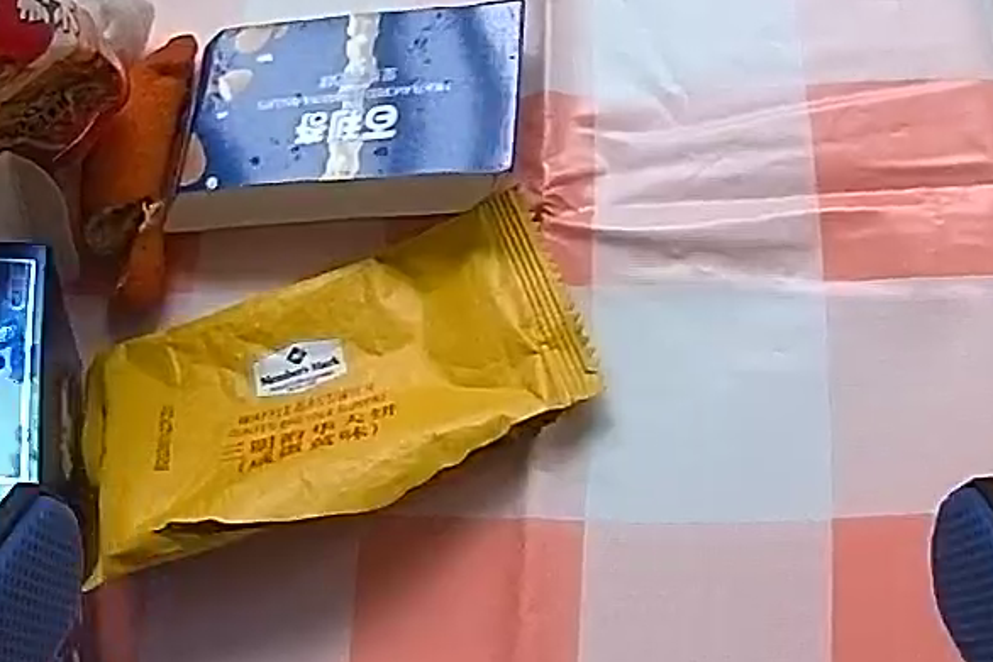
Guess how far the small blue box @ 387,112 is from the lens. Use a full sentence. From the viewpoint of this photo, the small blue box @ 387,112 is 10.2 inches away.
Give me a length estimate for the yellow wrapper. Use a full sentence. The span of the yellow wrapper along its longest direction is 4.7 inches.
